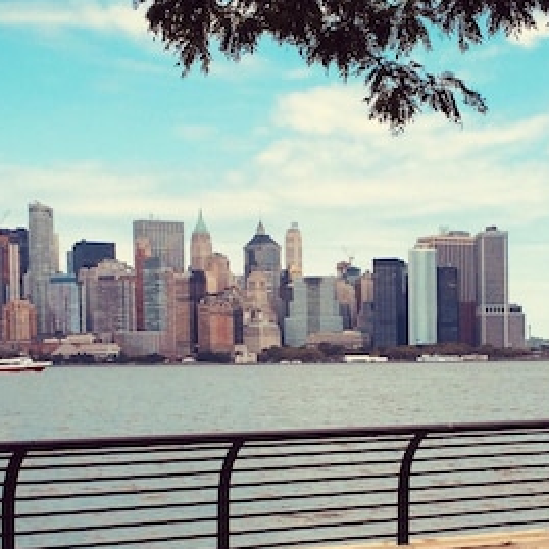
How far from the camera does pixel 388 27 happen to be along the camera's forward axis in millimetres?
9534

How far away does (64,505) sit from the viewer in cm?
5317

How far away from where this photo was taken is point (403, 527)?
568 inches

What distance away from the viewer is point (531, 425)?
14.8 meters

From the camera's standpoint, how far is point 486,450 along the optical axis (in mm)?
68640

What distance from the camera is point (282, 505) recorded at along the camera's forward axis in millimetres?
52062

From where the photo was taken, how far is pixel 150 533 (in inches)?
1705

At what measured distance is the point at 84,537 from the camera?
1716 inches
